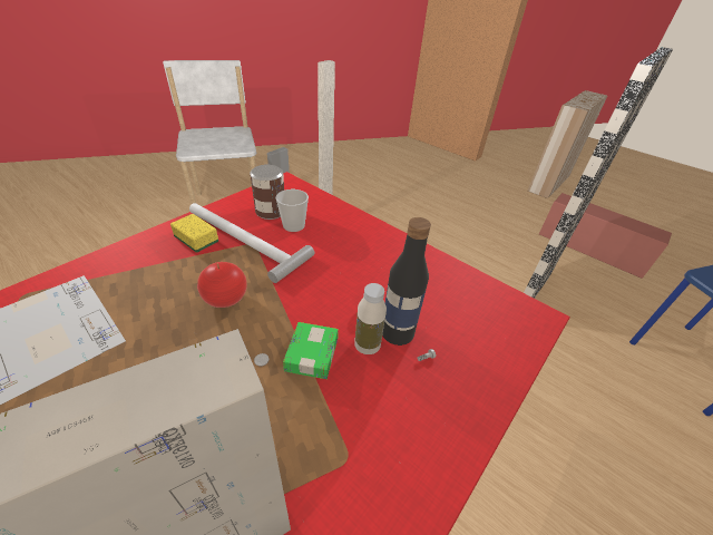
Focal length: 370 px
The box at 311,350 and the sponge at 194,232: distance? approximately 39.3 centimetres
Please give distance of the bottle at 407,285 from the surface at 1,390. approximately 60.2 centimetres
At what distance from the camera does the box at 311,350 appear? approximately 58.4 centimetres
